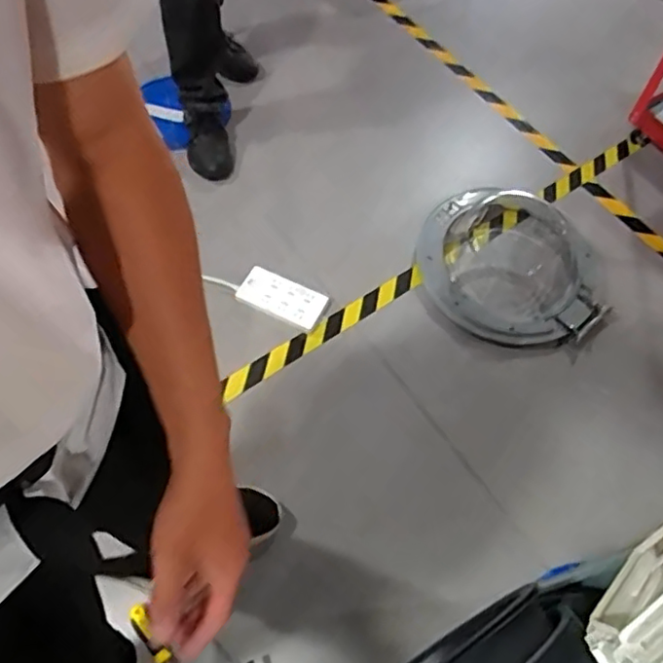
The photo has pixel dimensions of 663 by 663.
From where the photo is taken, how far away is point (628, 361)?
132.0 cm

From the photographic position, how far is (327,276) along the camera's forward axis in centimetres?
147.7

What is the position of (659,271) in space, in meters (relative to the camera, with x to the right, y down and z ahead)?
(0.800, -0.148, 1.466)

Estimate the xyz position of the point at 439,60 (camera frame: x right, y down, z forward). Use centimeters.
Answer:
(32.5, -81.3, 178.6)

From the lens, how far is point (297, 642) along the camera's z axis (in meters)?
1.119

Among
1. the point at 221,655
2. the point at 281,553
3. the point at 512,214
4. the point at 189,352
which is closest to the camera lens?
the point at 189,352

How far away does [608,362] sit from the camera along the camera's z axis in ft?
4.327

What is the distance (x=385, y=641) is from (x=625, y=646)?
2.706ft

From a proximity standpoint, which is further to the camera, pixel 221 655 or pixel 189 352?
pixel 221 655

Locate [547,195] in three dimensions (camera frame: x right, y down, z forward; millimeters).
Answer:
(584, -369, 1623)

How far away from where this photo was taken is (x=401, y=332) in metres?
1.381

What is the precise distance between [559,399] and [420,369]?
0.294 meters

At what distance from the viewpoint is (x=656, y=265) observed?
146.8 centimetres

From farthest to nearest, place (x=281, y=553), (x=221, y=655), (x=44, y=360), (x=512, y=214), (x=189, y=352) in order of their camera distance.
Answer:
1. (x=512, y=214)
2. (x=281, y=553)
3. (x=221, y=655)
4. (x=189, y=352)
5. (x=44, y=360)

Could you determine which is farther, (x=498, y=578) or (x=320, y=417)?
(x=320, y=417)

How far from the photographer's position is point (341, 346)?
1383 mm

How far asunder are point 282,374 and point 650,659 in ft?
3.378

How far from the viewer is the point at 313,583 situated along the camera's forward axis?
1.178m

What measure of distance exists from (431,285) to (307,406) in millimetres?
389

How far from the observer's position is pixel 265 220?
154.4 centimetres

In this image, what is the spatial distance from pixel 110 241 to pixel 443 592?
99.1cm

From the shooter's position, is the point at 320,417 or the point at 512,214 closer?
the point at 320,417

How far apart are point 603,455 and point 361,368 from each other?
20.24 inches
